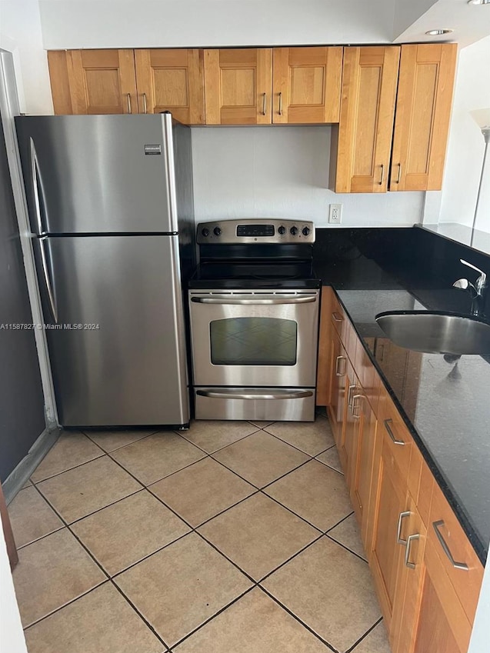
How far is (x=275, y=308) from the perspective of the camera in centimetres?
261

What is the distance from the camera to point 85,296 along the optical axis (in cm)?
249

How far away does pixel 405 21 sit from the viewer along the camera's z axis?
222cm

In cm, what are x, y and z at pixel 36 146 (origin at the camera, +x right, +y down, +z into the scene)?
(-98, -85, 228)

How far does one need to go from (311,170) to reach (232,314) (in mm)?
1042

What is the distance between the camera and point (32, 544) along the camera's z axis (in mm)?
1993

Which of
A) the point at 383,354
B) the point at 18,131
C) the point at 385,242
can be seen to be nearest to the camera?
the point at 383,354

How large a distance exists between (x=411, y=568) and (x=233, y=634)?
73cm

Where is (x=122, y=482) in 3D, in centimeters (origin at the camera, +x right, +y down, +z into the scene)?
(-60, 76, 236)

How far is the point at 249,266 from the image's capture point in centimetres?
297

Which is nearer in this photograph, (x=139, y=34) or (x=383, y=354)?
(x=383, y=354)

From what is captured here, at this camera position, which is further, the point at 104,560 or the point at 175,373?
the point at 175,373

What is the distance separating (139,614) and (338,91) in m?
2.50

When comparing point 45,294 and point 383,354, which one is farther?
point 45,294

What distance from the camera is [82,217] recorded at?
2.37 meters

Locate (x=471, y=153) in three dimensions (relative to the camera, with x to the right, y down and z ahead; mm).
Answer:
(1293, -986, 2766)

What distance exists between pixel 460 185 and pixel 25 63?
244 centimetres

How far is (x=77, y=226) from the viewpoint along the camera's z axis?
2.39 meters

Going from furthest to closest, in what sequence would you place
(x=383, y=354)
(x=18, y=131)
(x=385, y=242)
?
(x=385, y=242) → (x=18, y=131) → (x=383, y=354)

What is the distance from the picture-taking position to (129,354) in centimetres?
259

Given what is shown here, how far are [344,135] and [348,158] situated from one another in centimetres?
12

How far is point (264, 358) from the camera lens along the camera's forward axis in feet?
8.99

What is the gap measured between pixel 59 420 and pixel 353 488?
1663 mm
